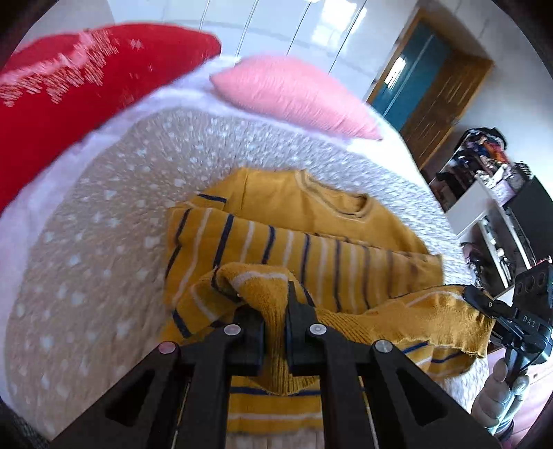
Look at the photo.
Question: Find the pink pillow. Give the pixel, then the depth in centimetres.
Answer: (294, 93), 34.4 cm

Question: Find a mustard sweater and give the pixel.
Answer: (311, 214)

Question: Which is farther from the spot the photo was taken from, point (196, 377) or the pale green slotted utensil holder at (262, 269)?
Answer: not in the image

